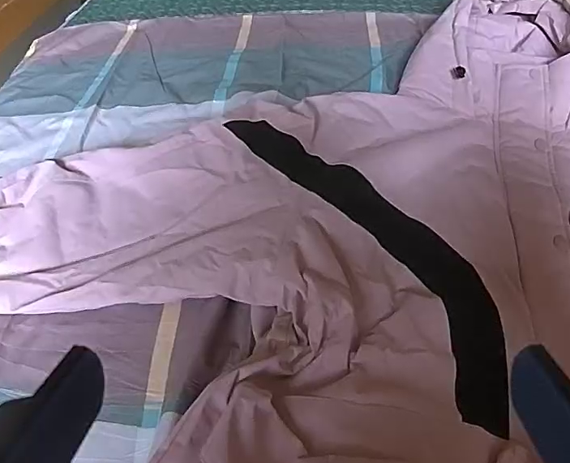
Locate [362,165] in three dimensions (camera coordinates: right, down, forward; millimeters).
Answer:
(74, -63, 477)

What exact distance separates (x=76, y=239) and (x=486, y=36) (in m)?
0.603

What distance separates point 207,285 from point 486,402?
22.3cm

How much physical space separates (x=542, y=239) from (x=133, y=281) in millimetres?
361

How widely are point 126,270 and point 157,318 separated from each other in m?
0.048

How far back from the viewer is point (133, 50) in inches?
28.93

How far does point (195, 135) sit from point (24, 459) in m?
0.456

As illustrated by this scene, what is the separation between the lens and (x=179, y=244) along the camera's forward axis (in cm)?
41.2

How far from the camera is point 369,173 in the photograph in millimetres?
471

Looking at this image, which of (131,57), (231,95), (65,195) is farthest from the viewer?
(131,57)

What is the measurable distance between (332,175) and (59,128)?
37.8cm

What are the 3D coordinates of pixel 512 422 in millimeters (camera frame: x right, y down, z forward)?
(155, 133, 302)

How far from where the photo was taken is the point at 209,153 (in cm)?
48.7

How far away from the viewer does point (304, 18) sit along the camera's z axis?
2.546ft

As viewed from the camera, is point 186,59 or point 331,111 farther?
point 186,59

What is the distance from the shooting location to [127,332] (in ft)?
1.312

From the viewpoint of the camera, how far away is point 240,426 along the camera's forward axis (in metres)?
0.268

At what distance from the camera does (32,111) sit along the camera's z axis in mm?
638

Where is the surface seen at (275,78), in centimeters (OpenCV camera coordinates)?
(-1.4, -20.4, 64.5)

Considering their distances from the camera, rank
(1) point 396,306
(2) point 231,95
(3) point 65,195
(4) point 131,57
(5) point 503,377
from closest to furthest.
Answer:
(5) point 503,377 < (1) point 396,306 < (3) point 65,195 < (2) point 231,95 < (4) point 131,57

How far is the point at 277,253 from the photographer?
15.38 inches

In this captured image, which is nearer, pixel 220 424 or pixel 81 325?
pixel 220 424

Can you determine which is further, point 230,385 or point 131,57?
point 131,57
